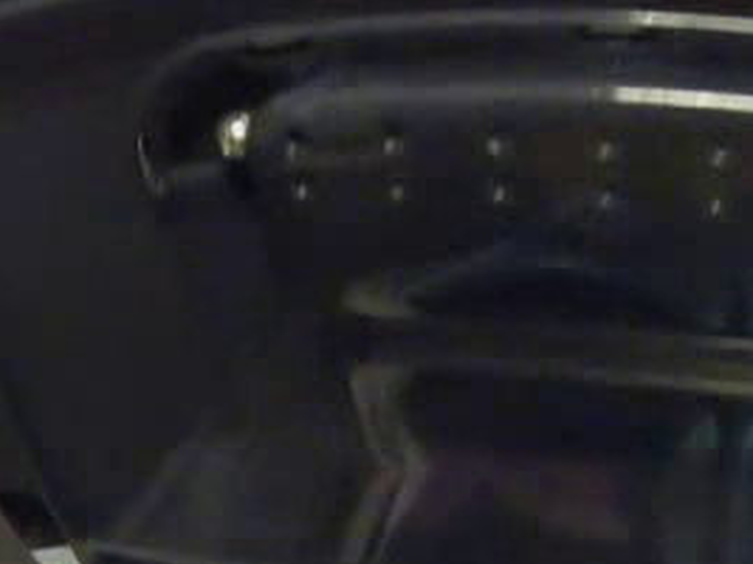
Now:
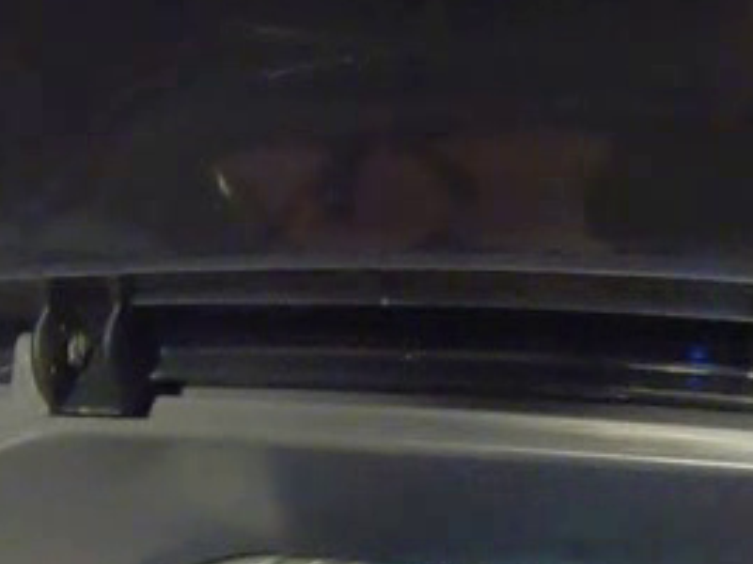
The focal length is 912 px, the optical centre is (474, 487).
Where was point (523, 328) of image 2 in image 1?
out of view
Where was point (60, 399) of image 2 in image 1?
out of view
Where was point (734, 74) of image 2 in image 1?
[713, 514]
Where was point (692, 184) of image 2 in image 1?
out of view
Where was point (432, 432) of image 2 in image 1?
out of view
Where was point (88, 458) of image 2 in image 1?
out of view
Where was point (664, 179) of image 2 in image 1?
out of view
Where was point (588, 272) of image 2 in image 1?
out of view
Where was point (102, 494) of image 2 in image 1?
out of view
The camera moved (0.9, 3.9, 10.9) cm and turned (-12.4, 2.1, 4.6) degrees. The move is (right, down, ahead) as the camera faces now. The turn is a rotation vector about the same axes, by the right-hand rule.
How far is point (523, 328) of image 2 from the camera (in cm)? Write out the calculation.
In image 1: out of view, so can't triangulate
Depth by eye ≈ 24.1 cm
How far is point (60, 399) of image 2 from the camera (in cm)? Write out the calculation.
In image 1: out of view, so can't triangulate
Depth by eye ≈ 25.9 cm
